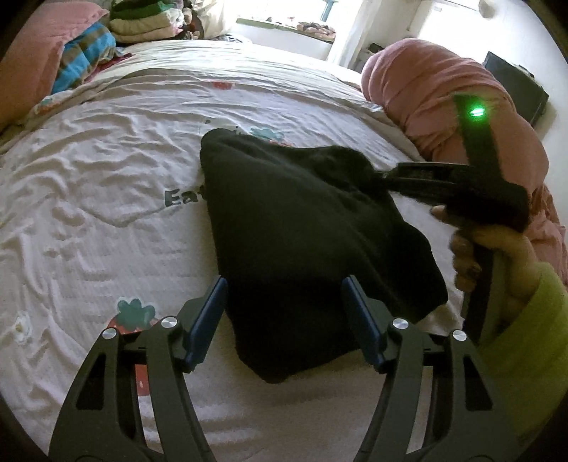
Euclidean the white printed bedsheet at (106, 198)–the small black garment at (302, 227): 21.5 cm
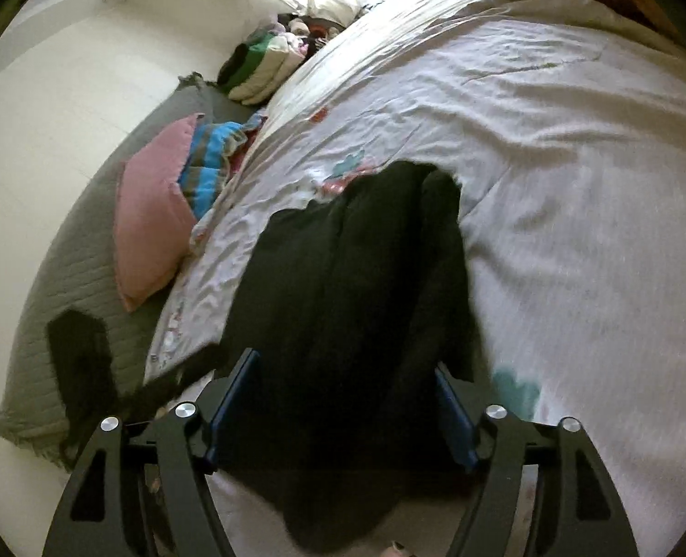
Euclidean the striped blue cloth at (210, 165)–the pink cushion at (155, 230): 26.1 cm
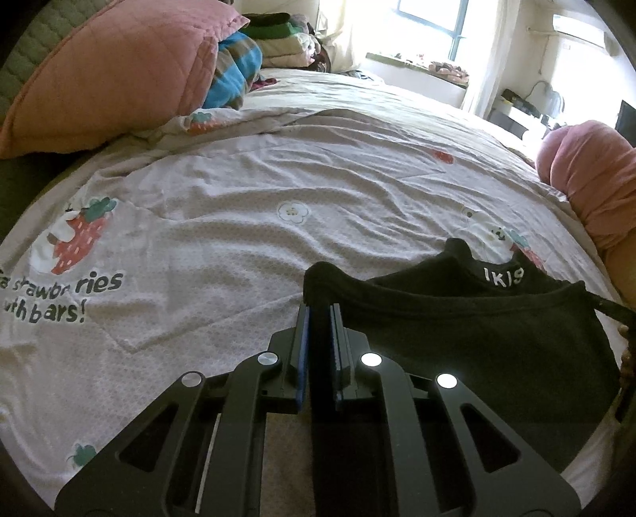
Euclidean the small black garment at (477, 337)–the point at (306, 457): 14.2 cm
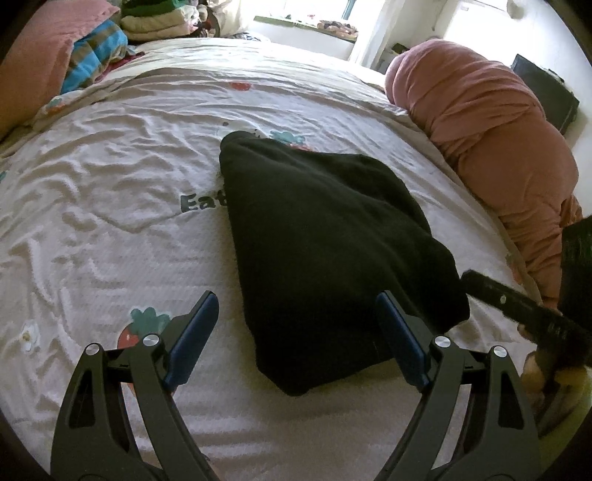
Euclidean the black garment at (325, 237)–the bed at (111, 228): 20.4 cm
